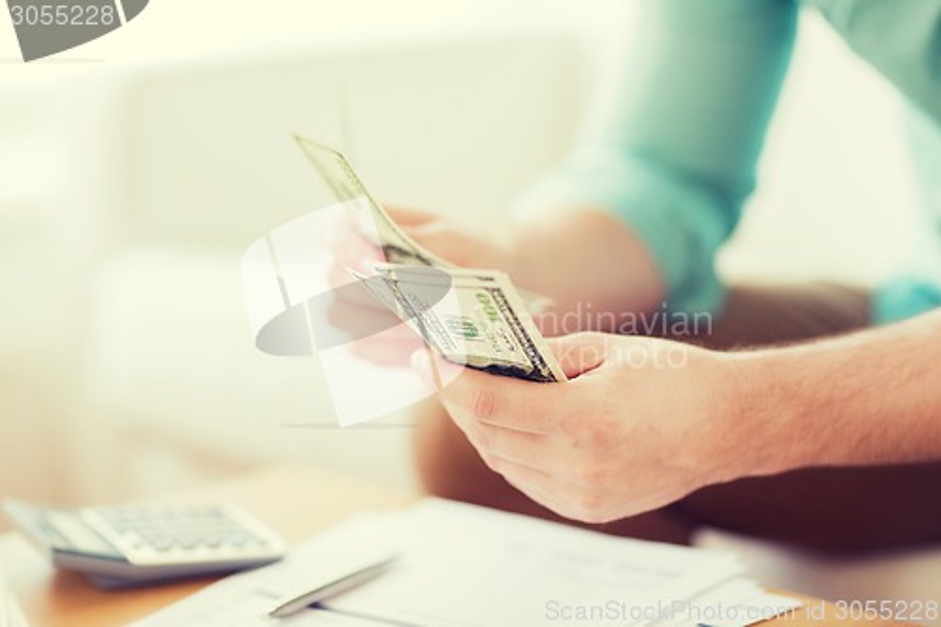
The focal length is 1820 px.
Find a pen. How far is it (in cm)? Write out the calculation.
Pixel: (330, 586)
Edges: (268, 614), (396, 556)
Span in the image = sqrt((396 - 268)**2 + (614 - 556)**2) = 141 px
Actual span ~ 7.5 cm
Depth = focal length * actual span / span in the image = 1820 * 7.5 / 141 = 96.8 cm
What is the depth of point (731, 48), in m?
1.31
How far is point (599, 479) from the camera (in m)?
0.90
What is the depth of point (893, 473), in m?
1.18
